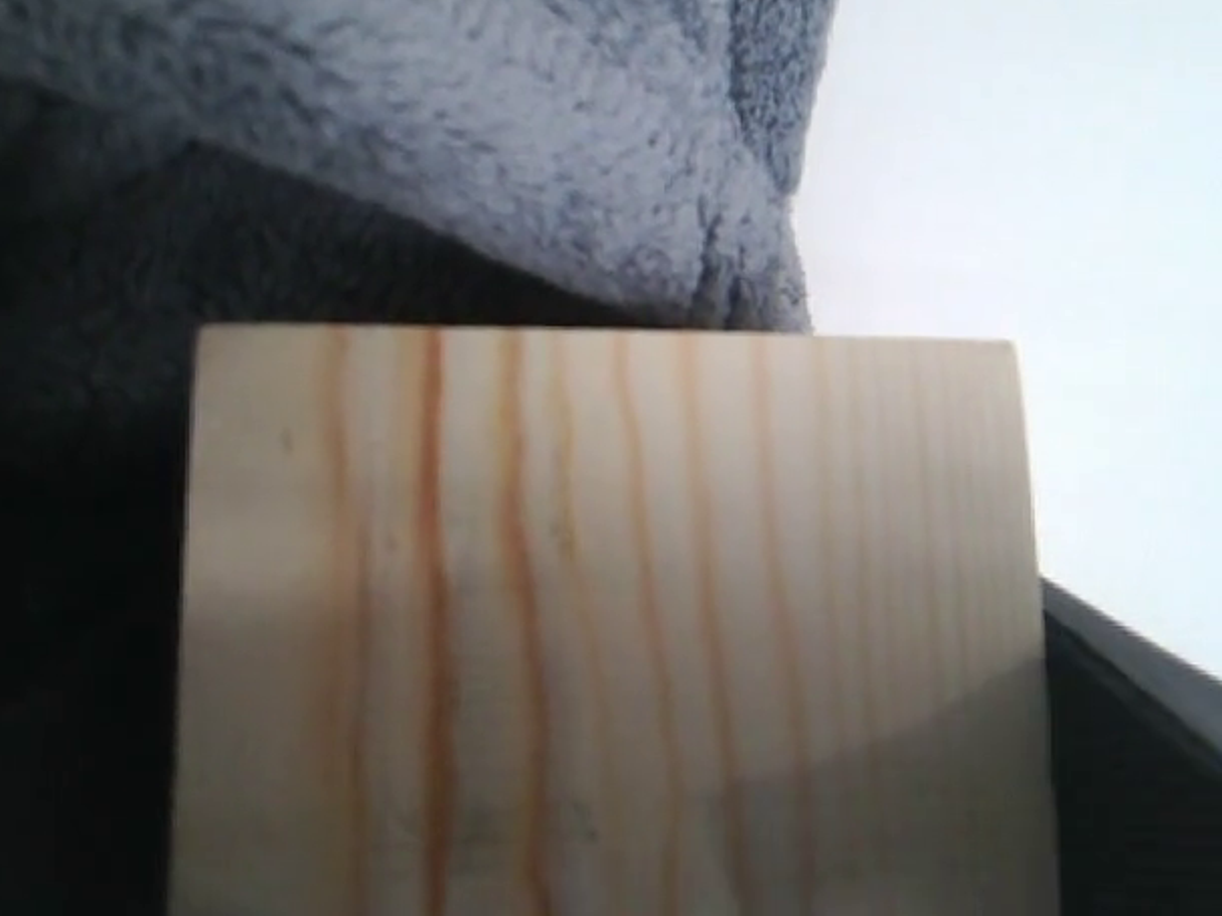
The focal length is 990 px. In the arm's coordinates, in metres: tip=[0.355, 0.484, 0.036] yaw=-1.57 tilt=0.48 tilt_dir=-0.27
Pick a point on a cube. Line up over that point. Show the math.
Cube: pixel (608, 615)
Going straight down, the gripper lands at: (589, 670)
Gap right in the picture ≈ -0.005 m
Gap up in the picture ≈ 0.011 m
Picture right, in the arm's axes = (cos(yaw), sin(yaw)) = (cos(-1.57), sin(-1.57)) = (0.001, -1.000)
Picture up, in the arm's axes = (-sin(yaw), cos(yaw)) = (1.000, 0.001)
Move = gap right · picture right + gap up · picture up = -0.005 · (0.001, -1.000) + 0.011 · (1.000, 0.001) = (0.011, 0.005) m
New position = tip + move = (0.355, 0.484) + (0.011, 0.005) = (0.366, 0.489) m
Distance to move = √(0.011² + 0.005²) = 0.012 m
Lined up before moving (within 0.02 m)? 0.012 < 0.02, so yes
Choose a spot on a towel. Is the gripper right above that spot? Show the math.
Towel: pixel (437, 111)
Going straight down, the gripper lands at: (589, 670)
Gap right in the picture ≈ -0.022 m
Gap up in the picture ≈ 0.054 m
Picture right, in the arm's axes = (cos(yaw), sin(yaw)) = (cos(-1.57), sin(-1.57)) = (0.001, -1.000)
Picture up, in the arm's axes = (-sin(yaw), cos(yaw)) = (1.000, 0.001)
Move = gap right · picture right + gap up · picture up = -0.022 · (0.001, -1.000) + 0.054 · (1.000, 0.001) = (0.054, 0.022) m
New position = tip + move = (0.355, 0.484) + (0.054, 0.022) = (0.409, 0.506) m
Distance to move = √(0.054² + 0.022²) = 0.058 m
Lined up (within 0.02 m)? 0.058 ≥ 0.02, so no
